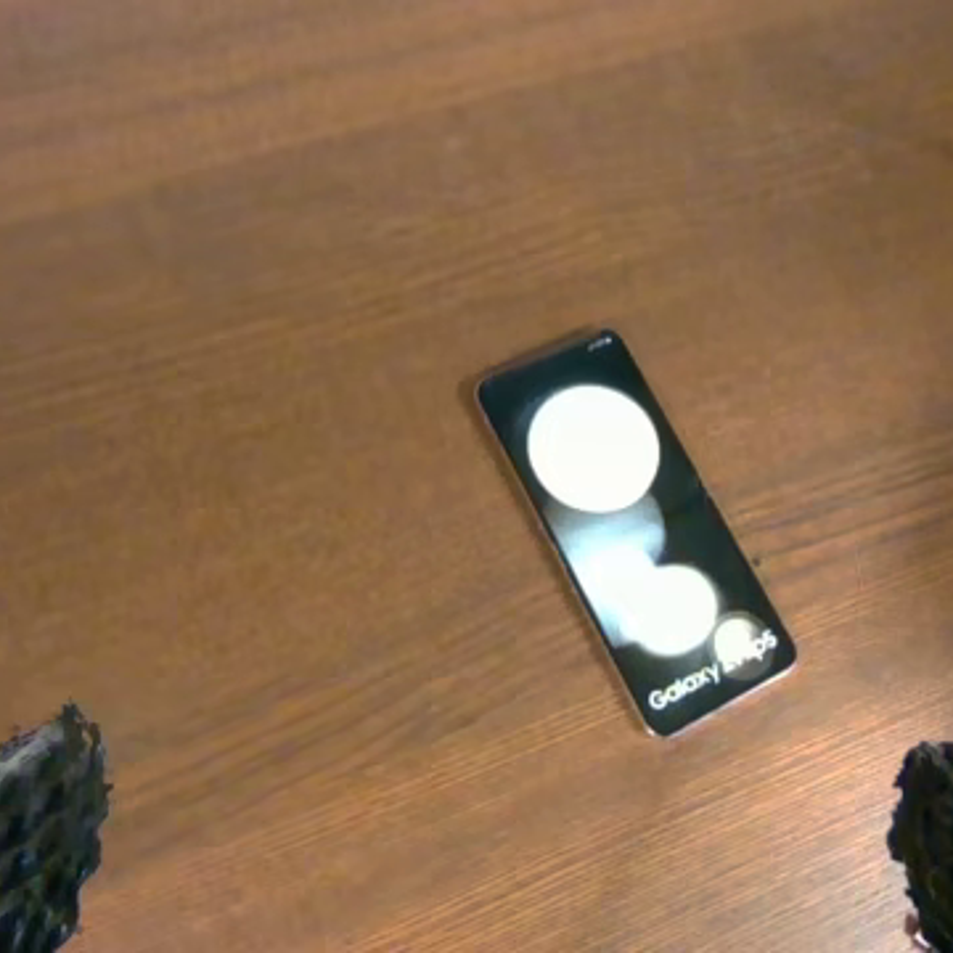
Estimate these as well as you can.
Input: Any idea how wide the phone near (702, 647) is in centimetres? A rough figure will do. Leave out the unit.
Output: 7
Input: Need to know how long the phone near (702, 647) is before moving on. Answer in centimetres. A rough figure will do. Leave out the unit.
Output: 16
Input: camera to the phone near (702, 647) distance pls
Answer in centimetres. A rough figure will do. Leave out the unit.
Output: 35
